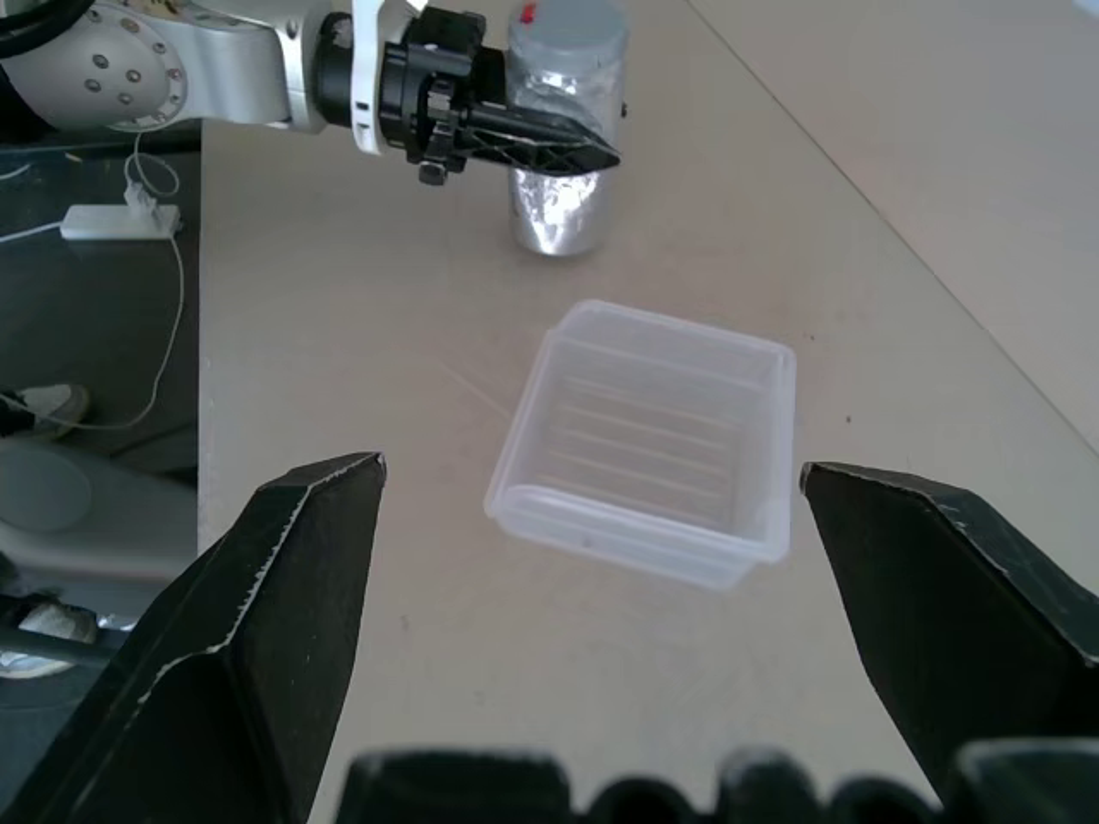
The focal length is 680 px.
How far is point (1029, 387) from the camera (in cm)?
33.6
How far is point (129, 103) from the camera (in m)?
0.28
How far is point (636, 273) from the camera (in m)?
0.36
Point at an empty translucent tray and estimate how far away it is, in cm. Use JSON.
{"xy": [651, 438], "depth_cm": 30.2}
